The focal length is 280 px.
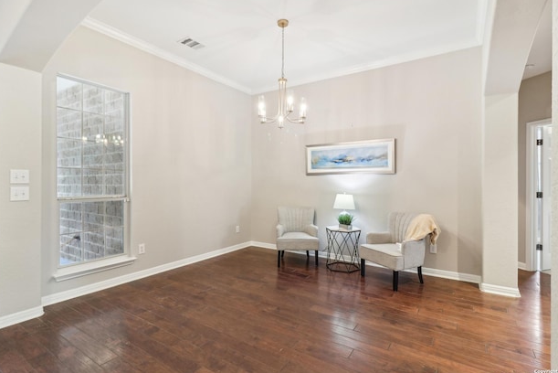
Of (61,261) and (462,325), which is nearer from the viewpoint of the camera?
(462,325)

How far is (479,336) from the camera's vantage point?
2261mm

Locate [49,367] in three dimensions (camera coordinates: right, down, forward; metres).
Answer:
(-1.58, 1.25, 1.92)

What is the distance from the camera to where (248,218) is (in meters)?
5.44

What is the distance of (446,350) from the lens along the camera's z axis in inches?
82.1

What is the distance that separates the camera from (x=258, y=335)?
7.59 feet

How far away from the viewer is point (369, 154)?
13.5 ft

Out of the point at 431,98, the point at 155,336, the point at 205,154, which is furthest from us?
the point at 205,154

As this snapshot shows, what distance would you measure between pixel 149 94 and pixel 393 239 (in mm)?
3841

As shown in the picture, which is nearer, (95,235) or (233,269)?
(95,235)

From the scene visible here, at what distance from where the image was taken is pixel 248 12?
291 cm

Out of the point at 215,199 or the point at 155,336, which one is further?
the point at 215,199

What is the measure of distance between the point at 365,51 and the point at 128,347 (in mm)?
4215

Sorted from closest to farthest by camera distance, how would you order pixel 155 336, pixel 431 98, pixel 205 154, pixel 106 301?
pixel 155 336 < pixel 106 301 < pixel 431 98 < pixel 205 154

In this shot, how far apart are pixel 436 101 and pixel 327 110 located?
5.13 ft

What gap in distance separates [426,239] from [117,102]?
4.36 m

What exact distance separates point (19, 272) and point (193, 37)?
3070 millimetres

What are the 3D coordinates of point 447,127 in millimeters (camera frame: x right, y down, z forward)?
(2202, -772, 3608)

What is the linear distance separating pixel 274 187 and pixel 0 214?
11.9 feet

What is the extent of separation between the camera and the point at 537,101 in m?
3.88

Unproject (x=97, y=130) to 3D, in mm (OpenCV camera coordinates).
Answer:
(-2179, -674, 3326)

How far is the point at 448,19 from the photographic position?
302 centimetres

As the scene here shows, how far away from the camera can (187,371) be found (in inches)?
73.8
